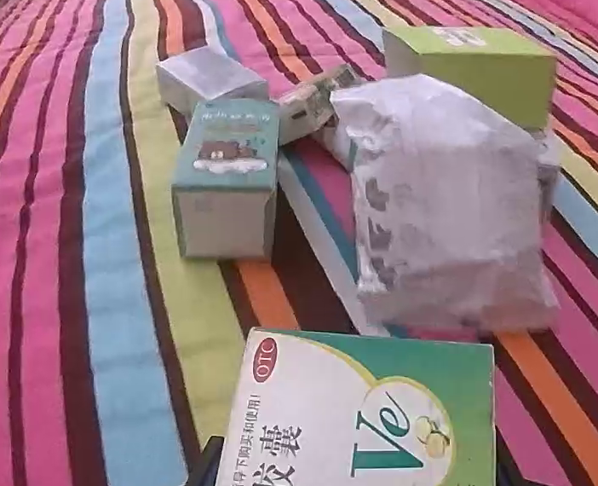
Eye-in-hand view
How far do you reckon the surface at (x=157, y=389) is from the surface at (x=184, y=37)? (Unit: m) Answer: 0.399
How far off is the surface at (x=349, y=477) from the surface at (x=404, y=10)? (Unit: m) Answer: 0.623
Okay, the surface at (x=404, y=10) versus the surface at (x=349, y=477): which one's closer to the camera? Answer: surface at (x=349, y=477)
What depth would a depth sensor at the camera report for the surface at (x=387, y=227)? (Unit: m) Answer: 0.207
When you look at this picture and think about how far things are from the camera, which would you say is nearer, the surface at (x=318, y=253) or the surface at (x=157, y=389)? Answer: surface at (x=157, y=389)
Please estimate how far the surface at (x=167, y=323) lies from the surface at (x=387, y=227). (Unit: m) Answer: 0.103
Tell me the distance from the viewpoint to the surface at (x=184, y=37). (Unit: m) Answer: 0.492
